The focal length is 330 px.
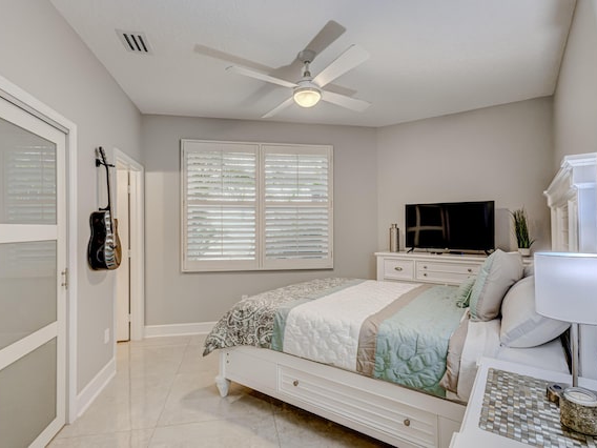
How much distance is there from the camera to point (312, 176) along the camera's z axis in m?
4.49

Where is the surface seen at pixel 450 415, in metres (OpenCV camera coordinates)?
(0.76, 0.96, 1.69)

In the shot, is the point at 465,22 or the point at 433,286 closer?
the point at 465,22

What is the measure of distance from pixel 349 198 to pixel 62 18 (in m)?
3.50

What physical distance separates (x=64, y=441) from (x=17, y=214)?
1472 millimetres

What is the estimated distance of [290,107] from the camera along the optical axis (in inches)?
153

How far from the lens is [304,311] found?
7.38ft

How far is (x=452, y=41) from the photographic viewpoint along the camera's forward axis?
253cm

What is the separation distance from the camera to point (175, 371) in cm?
309

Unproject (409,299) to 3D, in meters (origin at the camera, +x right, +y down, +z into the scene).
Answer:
(0.85, 0.58, 2.59)

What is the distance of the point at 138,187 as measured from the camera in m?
3.92

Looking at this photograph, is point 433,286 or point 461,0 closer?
point 461,0

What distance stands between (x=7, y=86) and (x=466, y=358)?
8.62 ft

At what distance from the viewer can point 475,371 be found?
1.59 m

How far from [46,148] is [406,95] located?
3247 mm

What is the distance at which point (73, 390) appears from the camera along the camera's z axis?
2306 millimetres

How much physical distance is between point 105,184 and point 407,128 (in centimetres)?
365

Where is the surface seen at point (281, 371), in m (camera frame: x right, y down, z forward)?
(-0.12, 1.01, 2.29)

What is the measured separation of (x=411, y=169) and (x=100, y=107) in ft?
11.9

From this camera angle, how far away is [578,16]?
208cm

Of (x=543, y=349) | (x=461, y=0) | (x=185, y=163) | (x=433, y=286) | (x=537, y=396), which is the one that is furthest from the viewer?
(x=185, y=163)

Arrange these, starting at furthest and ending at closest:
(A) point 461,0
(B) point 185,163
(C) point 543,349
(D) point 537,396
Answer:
(B) point 185,163 → (A) point 461,0 → (C) point 543,349 → (D) point 537,396

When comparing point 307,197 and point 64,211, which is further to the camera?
point 307,197
